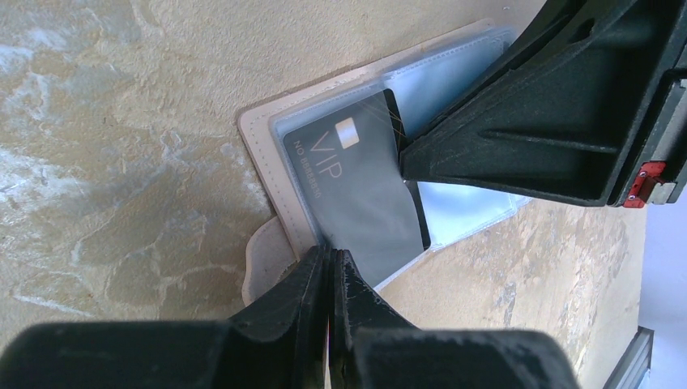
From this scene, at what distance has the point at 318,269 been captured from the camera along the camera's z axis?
0.374 feet

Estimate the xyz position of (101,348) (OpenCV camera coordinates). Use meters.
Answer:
(-0.022, 0.014, 0.031)

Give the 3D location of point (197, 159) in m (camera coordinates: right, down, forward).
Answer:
(-0.052, -0.013, 0.119)

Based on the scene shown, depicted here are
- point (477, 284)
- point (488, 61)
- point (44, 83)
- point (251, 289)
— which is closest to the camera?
point (44, 83)

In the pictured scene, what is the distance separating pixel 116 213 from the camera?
0.352 feet

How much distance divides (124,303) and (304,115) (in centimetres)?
9.1

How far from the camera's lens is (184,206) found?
4.68 inches

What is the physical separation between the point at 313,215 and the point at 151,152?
6.4 centimetres

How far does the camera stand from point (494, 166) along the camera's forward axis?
0.481 ft

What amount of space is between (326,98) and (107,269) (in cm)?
9.8

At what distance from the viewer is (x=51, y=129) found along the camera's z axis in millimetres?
95

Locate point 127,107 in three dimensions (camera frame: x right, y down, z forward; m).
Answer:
(-0.067, -0.027, 0.105)

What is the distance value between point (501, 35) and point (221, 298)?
183mm

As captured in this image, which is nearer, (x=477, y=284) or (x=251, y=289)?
(x=251, y=289)

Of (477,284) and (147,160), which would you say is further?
(477,284)

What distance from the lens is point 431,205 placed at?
17.7cm

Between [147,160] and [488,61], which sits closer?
[147,160]

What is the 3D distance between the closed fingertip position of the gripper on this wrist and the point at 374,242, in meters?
0.026

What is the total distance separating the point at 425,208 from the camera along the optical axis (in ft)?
0.575

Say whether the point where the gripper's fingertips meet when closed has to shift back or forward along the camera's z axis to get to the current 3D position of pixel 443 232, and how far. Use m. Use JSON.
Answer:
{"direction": "forward", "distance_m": 0.037}

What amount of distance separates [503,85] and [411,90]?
42 millimetres

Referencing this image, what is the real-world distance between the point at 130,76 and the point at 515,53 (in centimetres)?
14.1

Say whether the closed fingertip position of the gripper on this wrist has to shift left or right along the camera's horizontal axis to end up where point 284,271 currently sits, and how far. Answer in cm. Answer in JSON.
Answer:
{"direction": "left", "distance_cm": 1.9}

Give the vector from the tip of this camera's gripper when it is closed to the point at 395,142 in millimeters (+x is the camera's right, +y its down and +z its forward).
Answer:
(29, -50, 12)

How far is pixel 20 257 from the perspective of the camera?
9.5 centimetres

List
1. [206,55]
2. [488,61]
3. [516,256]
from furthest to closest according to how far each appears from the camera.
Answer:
[516,256] → [488,61] → [206,55]

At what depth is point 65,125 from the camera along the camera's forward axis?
0.318ft
